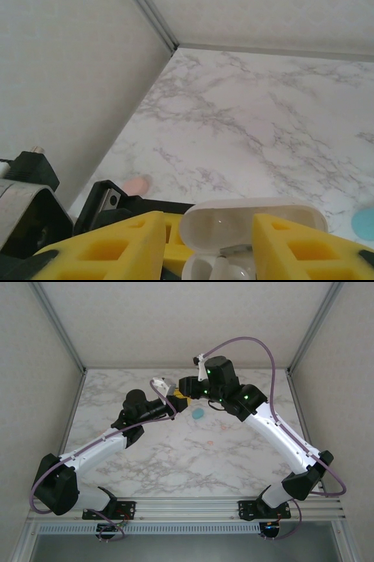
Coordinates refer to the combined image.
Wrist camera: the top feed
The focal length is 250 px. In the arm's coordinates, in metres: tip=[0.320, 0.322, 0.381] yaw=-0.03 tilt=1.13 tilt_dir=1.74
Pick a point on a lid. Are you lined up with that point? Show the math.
Lid: pixel (227, 218)
Where the gripper would land if lowered straight down: (226, 230)
Gap right in the picture ≈ 0.002 m
Gap up in the picture ≈ 0.004 m
Picture right, in the arm's axes = (cos(yaw), sin(yaw)) = (cos(-0.03), sin(-0.03)) = (1.000, -0.030)
Picture up, in the arm's axes = (-sin(yaw), cos(yaw)) = (0.030, 1.000)
Move = gap right * picture right + gap up * picture up = 0.002 * (1.000, -0.030) + 0.004 * (0.030, 1.000) = (0.002, 0.004) m
New position = tip + move = (0.320, 0.322) + (0.002, 0.004) = (0.322, 0.326) m
Length of the move = sqrt(0.002^2 + 0.004^2) = 0.004 m
Lined up (within 0.02 m)? 0.004 < 0.02, so yes
